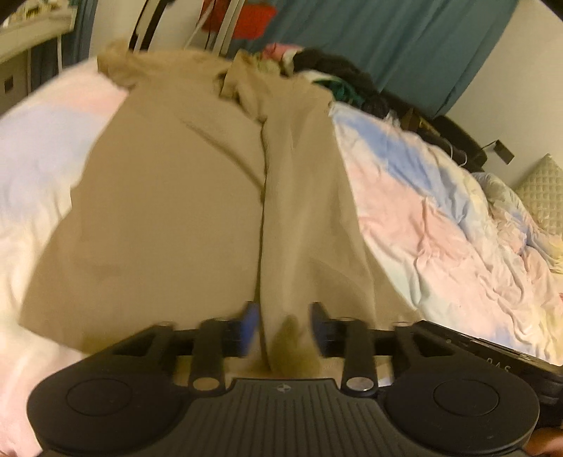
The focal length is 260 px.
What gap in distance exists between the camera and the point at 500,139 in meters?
1.246

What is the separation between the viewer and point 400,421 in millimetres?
44

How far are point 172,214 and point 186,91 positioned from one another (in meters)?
0.267

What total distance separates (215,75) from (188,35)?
1218 mm

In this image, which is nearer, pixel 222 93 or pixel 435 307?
pixel 435 307

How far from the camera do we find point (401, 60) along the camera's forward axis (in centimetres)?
131.1

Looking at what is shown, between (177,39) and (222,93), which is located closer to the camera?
(222,93)

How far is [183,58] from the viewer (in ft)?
1.293

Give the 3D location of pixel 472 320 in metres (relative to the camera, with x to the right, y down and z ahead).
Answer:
(0.290, 0.119, 0.323)

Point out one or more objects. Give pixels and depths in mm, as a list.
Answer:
- tan cotton garment (169,218): 212 mm

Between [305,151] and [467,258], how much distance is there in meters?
0.385

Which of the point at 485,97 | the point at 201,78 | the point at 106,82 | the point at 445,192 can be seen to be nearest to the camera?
the point at 106,82

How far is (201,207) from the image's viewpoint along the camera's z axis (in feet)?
0.767

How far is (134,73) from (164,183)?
0.953 ft

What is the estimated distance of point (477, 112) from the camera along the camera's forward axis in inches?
55.03

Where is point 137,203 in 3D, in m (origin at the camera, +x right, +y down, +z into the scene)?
(-0.135, -0.037, 0.206)

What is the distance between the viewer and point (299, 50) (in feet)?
3.447

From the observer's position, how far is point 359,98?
1171 millimetres
